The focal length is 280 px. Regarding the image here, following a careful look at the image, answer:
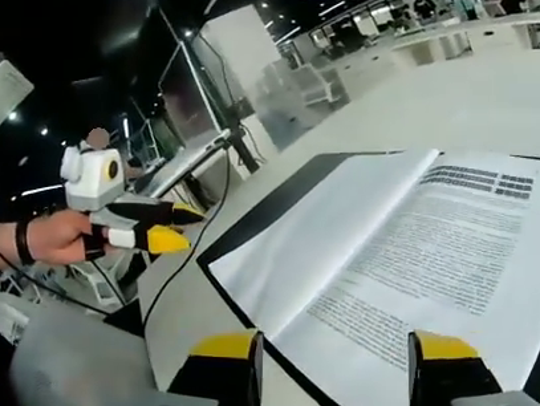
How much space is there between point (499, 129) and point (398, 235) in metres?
0.24

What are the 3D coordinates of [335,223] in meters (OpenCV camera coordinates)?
(0.075, 0.024, 0.317)

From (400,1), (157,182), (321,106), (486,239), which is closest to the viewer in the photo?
(486,239)

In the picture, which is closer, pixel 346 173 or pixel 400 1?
pixel 346 173

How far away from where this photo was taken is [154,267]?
577 mm

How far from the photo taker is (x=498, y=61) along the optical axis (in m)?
0.53

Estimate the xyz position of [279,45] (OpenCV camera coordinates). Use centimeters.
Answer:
(4.1, -275.1, 438.7)

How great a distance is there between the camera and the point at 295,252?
1.029ft

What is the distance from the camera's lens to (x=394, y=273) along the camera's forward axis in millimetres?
202

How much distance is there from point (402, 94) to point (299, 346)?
683 millimetres

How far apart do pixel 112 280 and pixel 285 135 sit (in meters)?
3.17

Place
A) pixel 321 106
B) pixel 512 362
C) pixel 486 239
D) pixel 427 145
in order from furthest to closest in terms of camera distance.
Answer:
pixel 321 106, pixel 427 145, pixel 486 239, pixel 512 362

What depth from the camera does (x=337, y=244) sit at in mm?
279

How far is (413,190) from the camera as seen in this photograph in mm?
276

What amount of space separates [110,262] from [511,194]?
5.833ft

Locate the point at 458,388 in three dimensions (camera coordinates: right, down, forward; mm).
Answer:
(51, 54, 53)

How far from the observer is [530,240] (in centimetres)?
14.0

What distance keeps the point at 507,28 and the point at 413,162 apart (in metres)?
2.12

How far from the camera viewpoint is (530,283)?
11.8 cm

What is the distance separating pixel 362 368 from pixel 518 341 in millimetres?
100

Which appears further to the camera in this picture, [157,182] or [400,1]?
[400,1]

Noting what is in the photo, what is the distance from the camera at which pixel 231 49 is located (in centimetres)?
407.3

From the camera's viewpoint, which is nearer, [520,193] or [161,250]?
[520,193]
